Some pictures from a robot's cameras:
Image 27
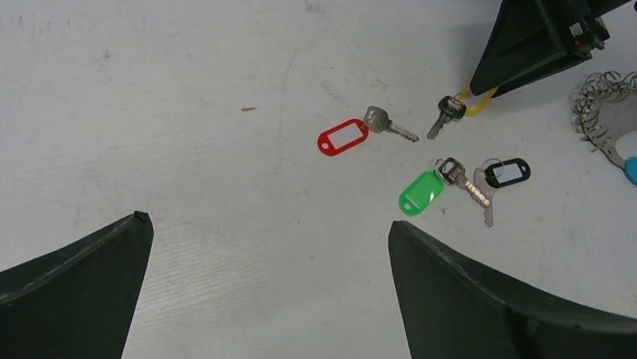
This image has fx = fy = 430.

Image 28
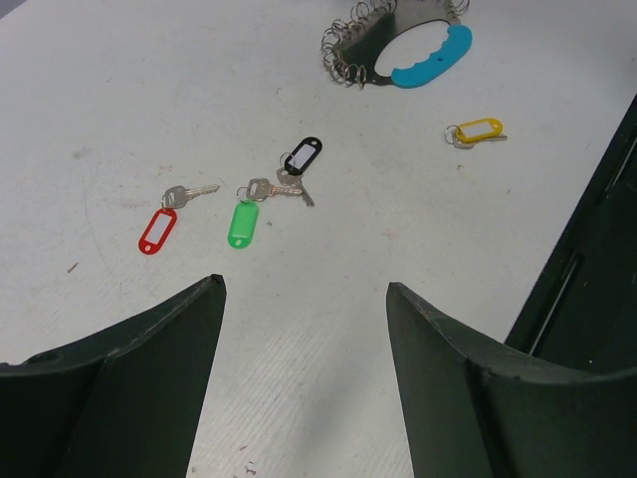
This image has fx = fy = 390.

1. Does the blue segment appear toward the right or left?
right
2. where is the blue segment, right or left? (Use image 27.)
right
